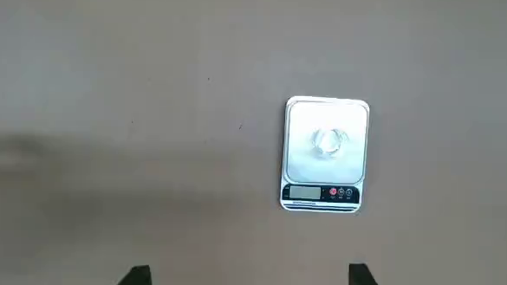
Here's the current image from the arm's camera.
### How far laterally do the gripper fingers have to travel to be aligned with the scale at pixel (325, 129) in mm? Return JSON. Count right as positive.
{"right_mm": 99}

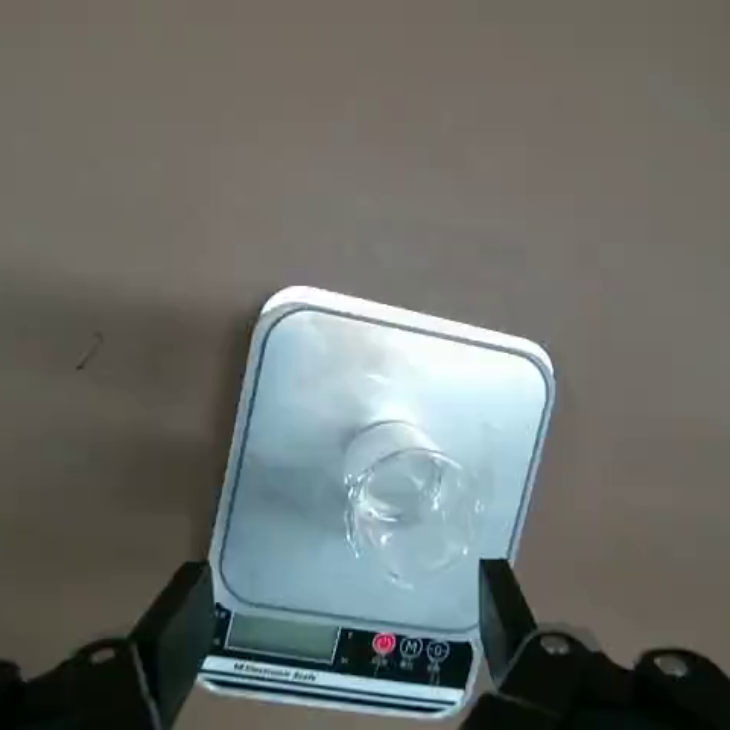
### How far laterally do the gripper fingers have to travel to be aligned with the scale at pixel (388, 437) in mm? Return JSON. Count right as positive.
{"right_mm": 11}

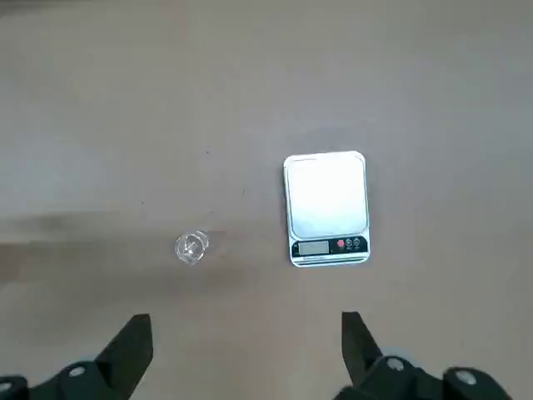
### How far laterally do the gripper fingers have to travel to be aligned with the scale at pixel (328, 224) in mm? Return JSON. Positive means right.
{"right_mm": 116}

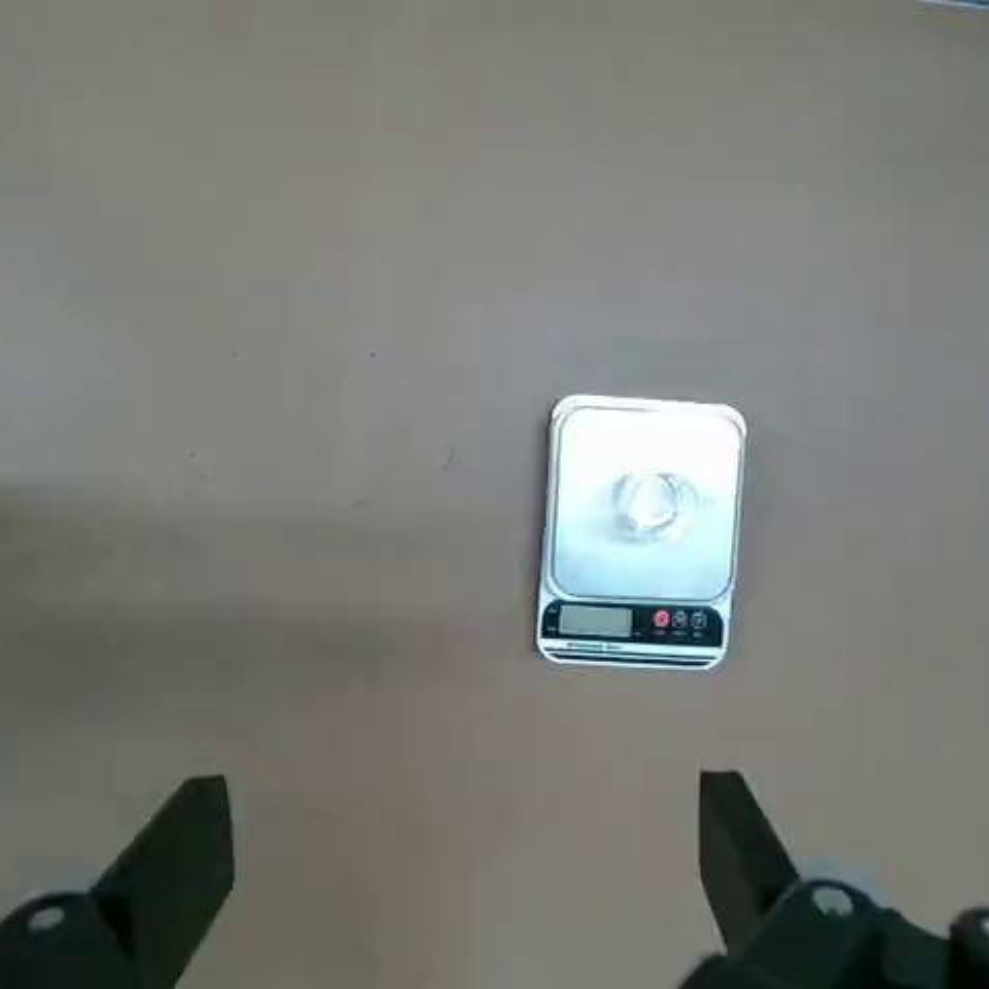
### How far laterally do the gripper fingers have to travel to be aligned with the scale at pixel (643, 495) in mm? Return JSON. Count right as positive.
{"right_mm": 101}

